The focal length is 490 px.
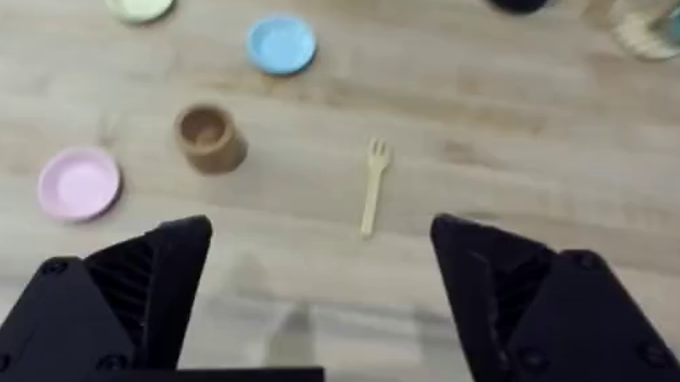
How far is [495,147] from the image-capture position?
0.558m

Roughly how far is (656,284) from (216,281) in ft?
1.486

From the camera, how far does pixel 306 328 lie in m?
0.469

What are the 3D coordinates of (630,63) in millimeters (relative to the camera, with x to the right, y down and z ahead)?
(356, -158, 619)

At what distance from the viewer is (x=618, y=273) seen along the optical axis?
0.521 metres

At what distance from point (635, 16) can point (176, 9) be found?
57.3 centimetres

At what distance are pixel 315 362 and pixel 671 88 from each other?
0.535m

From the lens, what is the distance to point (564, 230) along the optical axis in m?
0.531

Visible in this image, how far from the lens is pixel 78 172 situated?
1.610ft

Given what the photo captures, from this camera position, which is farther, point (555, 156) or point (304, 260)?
point (555, 156)

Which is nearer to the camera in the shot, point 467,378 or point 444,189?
point 467,378

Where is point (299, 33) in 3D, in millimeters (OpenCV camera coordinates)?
(-48, -185, 574)

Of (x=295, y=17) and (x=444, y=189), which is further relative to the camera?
(x=295, y=17)

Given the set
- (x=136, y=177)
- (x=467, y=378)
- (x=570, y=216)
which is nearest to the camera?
(x=467, y=378)

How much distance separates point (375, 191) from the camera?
51.9 centimetres

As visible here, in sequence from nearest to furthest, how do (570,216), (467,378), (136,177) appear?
(467,378), (136,177), (570,216)

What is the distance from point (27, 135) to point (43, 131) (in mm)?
17

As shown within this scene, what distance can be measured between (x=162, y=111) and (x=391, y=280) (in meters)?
0.308

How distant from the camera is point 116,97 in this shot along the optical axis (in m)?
0.531

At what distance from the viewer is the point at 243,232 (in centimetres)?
49.4

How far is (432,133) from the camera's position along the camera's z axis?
556mm

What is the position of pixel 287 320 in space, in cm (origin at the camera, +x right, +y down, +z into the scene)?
(-5.1, 12.6, 47.0)

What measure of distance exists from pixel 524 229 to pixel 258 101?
0.322 m
